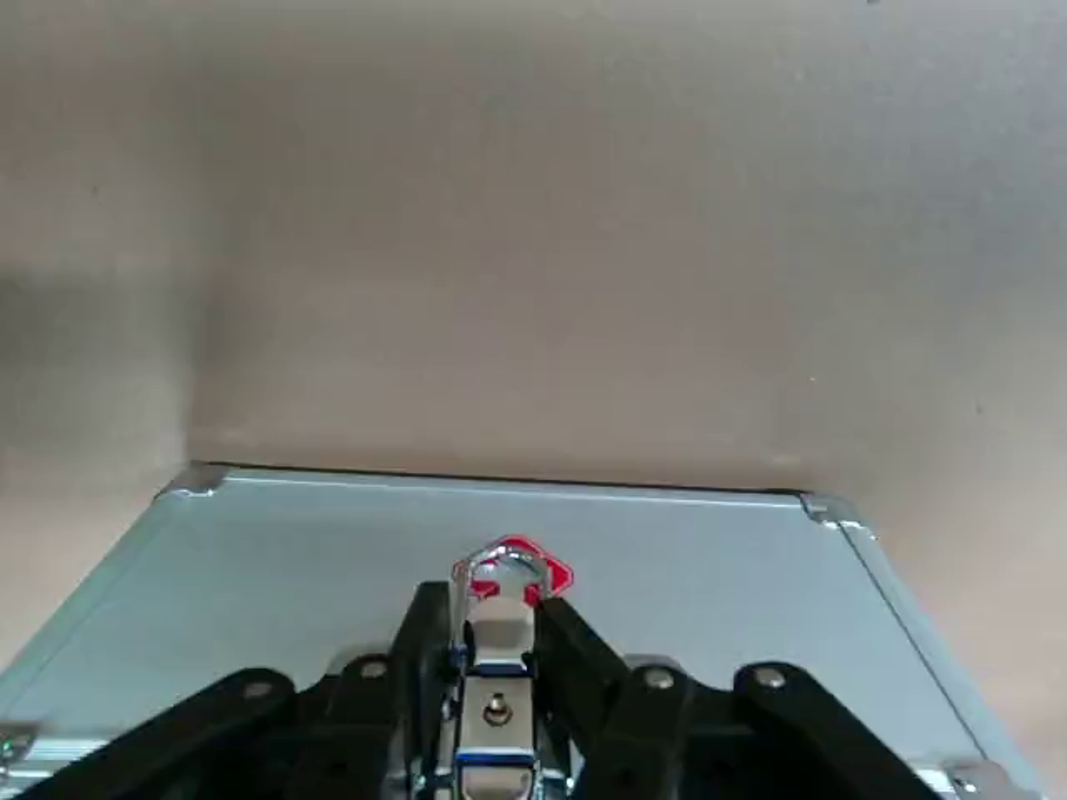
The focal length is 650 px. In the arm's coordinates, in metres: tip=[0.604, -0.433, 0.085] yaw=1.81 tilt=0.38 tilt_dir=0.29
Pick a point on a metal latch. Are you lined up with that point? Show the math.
Metal latch: pixel (497, 709)
Where the gripper would land: (502, 618)
Gap right in the picture ≈ 0.000 m
Gap up in the picture ≈ -0.003 m
Picture right, in the arm's axes = (cos(yaw), sin(yaw)) = (cos(1.81), sin(1.81)) = (-0.237, 0.972)
Picture up, in the arm's axes = (-sin(yaw), cos(yaw)) = (-0.972, -0.237)
Move = gap right · picture right + gap up · picture up = 0.000 · (-0.237, 0.972) + (-0.003) · (-0.972, -0.237) = (0.003, 0.001) m
New position = tip + move = (0.604, -0.433) + (0.003, 0.001) = (0.607, -0.432) m
Distance to move = √(0.003² + 0.001²) = 0.003 m
Lined up (within 0.02 m)? 0.003 < 0.02, so yes
